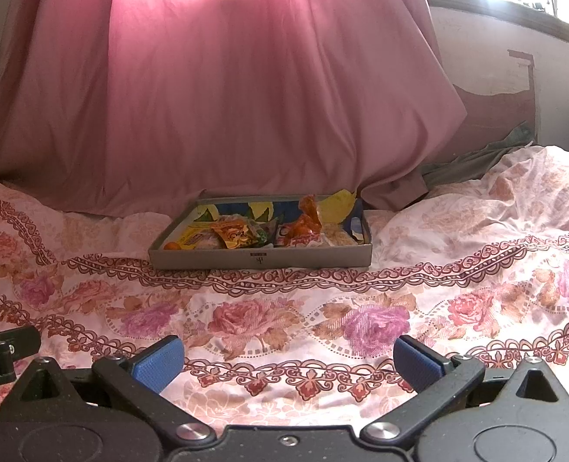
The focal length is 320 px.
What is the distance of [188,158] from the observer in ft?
2.616

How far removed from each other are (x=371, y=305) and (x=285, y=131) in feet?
1.551

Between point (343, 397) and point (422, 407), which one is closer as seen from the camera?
point (422, 407)

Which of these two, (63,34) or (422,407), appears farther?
(63,34)

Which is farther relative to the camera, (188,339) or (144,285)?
(144,285)

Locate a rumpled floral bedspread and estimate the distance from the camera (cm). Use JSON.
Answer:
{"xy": [285, 307], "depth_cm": 39.5}

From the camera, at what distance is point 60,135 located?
0.789 m

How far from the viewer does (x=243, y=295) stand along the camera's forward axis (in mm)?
433

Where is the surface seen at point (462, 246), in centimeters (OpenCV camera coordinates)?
(27.4, 1.9, 44.6)

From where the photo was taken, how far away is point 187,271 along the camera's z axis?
19.61 inches

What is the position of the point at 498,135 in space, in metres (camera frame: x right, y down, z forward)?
(0.588, -0.280, 0.732)

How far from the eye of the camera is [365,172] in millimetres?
654

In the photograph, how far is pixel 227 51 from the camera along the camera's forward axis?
70.9 cm

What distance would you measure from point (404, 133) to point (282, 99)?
0.884ft

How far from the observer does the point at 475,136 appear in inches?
29.24

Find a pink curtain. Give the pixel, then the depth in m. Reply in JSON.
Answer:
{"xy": [215, 90], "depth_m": 0.744}

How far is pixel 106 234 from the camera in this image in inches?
25.48

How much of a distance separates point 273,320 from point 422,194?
470 millimetres

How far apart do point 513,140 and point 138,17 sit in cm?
103.6
